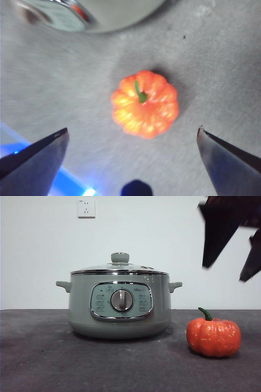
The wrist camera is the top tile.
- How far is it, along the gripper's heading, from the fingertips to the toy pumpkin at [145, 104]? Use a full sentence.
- To be level with the toy pumpkin at [145, 104], the gripper must still advance 8.4 centimeters.
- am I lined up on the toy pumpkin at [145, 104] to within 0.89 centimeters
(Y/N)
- N
